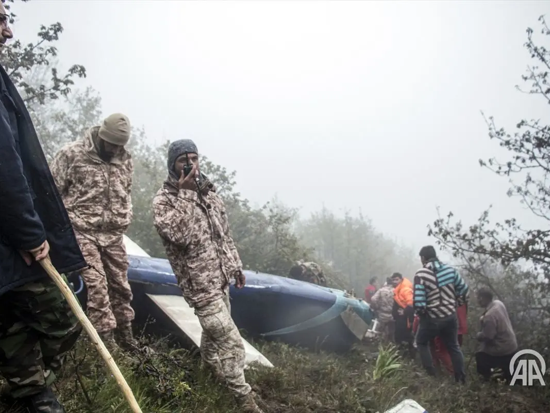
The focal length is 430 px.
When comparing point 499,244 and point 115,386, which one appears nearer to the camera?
point 115,386

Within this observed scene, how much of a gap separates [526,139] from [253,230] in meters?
6.70

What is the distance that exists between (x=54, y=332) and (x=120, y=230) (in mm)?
1938

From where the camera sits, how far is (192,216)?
3.48 metres

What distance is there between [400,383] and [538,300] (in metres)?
4.82

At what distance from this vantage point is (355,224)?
105ft

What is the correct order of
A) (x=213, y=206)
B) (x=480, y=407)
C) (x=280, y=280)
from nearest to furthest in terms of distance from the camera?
(x=213, y=206)
(x=480, y=407)
(x=280, y=280)

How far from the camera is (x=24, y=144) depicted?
1.97m

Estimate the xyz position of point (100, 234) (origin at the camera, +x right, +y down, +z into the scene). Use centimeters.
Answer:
(-152, 24, 372)

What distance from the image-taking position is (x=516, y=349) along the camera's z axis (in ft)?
23.4

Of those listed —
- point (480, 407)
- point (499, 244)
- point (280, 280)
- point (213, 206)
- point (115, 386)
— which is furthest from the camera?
point (499, 244)

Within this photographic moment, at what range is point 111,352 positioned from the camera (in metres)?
3.35

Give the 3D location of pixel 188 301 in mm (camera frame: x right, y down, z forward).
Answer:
(-699, 762, 3463)

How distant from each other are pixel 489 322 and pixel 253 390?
4437 millimetres

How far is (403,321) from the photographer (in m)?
8.62

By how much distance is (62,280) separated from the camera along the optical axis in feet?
6.17

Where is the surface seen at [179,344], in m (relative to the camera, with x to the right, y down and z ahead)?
(-1.01, 1.46, 4.55)

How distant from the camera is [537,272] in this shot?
8.44 meters

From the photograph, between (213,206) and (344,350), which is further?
(344,350)

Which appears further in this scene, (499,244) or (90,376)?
(499,244)

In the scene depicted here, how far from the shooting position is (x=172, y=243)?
3.40m

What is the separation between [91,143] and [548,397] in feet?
22.5

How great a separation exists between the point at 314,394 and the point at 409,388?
6.30 feet
